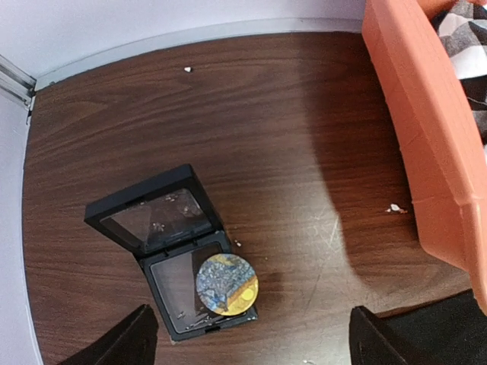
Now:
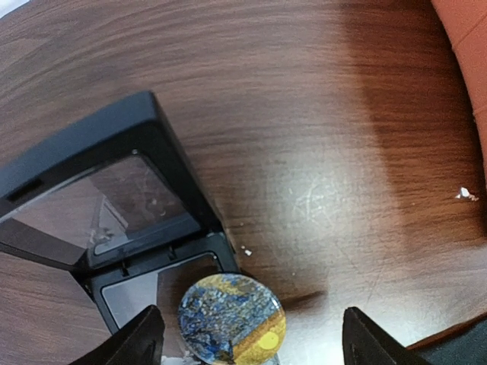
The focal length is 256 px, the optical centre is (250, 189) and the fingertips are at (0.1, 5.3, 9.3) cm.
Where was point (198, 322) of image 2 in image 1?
[207, 282]
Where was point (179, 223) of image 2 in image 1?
[201, 225]
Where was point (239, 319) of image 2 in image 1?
[231, 280]
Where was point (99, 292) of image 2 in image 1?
[148, 268]
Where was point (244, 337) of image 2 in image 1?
[234, 291]
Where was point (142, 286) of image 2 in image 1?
[176, 262]
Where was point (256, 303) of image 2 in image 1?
[240, 270]
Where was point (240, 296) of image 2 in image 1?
[231, 266]
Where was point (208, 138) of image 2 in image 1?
[216, 179]
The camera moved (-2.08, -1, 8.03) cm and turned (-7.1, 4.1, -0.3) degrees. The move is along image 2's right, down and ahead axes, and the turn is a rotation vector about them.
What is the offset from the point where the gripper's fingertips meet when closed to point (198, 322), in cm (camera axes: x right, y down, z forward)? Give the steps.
Same point in image 1: (207, 282)
Lens distortion: significant, but it mostly cancels in the depth
Corrected for the turn = (207, 282) rotated by (7.1, -4.1, 0.3) degrees = (189, 248)
Shift in y = 248 − 322 = -74 px
Pixels from centre = 248 − 189 = 59 px
Depth = (focal length × move down − pixels from centre × move ahead) / shift = (256 × (-1) − 59 × 8.03) / (-74) = (-256 − 473.77) / (-74) = -729.77 / (-74) = 9.9 cm
Right of the camera ≈ -2.2 cm
Down from the camera ≈ 5.7 cm
From the fingertips = (right, down, depth) − fingertips = (-2.2, 5.7, 9.9) − (0.1, 5.3, 9.3) = (-2.3, 0.4, 0.6) cm
Is that point where the fingertips would close? maybe
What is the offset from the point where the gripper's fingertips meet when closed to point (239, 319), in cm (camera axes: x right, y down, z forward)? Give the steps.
Same point in image 1: (231, 280)
Lens distortion: significant, but it mostly cancels in the depth
Corrected for the turn = (231, 280) rotated by (7.1, -4.1, 0.3) degrees = (213, 246)
Shift in y = 246 − 319 = -73 px
Pixels from centre = 246 − 189 = 57 px
Depth = (focal length × move down − pixels from centre × move ahead) / shift = (256 × (-1) − 57 × 8.03) / (-73) = (-256 − 457.71) / (-73) = -713.71 / (-73) = 9.8 cm
Right of the camera ≈ -0.4 cm
Down from the camera ≈ 5.4 cm
From the fingertips = (right, down, depth) − fingertips = (-0.4, 5.4, 9.8) − (0.1, 5.3, 9.3) = (-0.5, 0.1, 0.5) cm
Is that point where the fingertips would close? yes
